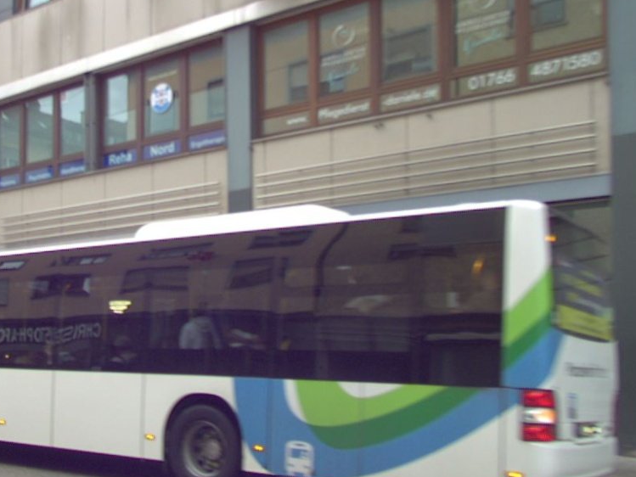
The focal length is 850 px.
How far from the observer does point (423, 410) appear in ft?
24.8

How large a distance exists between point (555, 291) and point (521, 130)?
567 cm

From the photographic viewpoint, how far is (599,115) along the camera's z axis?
12265 millimetres

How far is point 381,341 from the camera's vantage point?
8111 mm

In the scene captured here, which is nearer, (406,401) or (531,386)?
(531,386)

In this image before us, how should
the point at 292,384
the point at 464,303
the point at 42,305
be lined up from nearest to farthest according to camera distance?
the point at 292,384
the point at 464,303
the point at 42,305

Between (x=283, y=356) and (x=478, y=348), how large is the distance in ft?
6.11

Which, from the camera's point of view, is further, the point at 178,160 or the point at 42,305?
the point at 178,160

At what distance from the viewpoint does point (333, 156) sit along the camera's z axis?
46.1 feet

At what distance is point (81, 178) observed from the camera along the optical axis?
55.2ft

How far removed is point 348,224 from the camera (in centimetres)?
829

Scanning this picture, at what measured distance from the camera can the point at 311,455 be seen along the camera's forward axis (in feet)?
26.3

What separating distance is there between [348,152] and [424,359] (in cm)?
669

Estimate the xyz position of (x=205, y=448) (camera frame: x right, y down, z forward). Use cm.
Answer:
(-119, 218, 892)

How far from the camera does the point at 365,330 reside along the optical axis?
8.18 meters

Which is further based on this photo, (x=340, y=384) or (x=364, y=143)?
(x=364, y=143)

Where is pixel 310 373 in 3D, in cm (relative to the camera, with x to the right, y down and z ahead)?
(-8, 123, 807)

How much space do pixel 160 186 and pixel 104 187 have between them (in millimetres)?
1463

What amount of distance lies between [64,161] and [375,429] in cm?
1174

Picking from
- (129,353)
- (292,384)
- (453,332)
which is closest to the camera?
(453,332)

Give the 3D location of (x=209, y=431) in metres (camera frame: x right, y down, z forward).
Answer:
(-1.13, 1.99, 8.90)

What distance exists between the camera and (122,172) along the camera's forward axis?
641 inches

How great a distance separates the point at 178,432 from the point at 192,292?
125 inches
